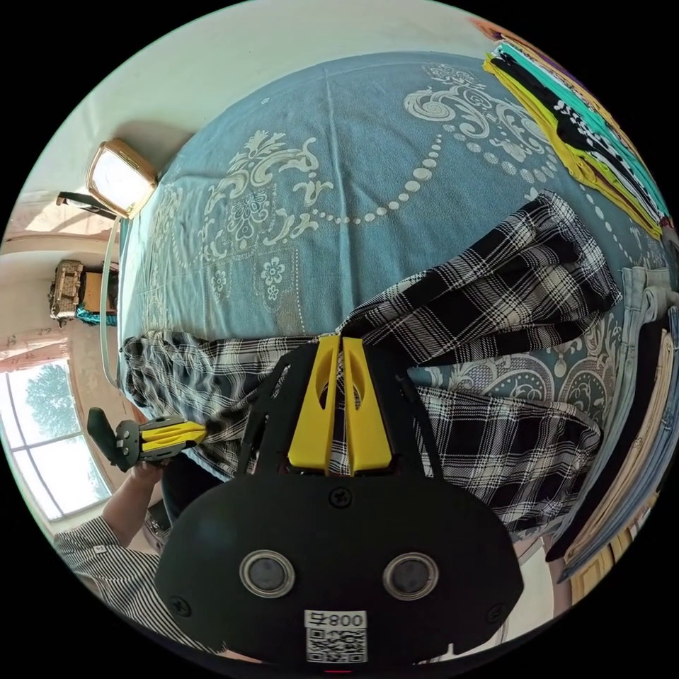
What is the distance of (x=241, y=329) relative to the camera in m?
0.260

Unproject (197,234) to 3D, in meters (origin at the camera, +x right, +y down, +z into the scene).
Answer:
(-0.276, -0.208, 0.301)

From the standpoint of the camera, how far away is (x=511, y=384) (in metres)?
0.146

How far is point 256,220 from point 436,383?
12.08 inches

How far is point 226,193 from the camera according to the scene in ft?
0.882

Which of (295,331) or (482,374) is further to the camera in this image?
(295,331)

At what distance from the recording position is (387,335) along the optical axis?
0.180 meters

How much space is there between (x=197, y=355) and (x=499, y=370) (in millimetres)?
416

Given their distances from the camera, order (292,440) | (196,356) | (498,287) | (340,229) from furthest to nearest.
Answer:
(196,356) → (340,229) → (498,287) → (292,440)

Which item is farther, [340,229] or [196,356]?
[196,356]

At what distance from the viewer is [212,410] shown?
0.285 meters

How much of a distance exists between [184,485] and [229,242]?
58.7 cm

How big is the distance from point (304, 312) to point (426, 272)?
133 millimetres

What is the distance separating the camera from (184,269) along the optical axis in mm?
319

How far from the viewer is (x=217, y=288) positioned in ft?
0.912

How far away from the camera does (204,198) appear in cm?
29.2

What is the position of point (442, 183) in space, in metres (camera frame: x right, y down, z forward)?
(0.109, -0.165, 0.157)

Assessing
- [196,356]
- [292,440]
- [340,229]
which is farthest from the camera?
[196,356]

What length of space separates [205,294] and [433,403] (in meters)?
0.364

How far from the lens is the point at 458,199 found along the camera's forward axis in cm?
15.4

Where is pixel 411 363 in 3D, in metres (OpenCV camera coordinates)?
(0.067, 0.022, 0.176)

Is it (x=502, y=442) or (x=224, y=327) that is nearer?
(x=502, y=442)

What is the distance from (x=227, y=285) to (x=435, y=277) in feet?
0.903
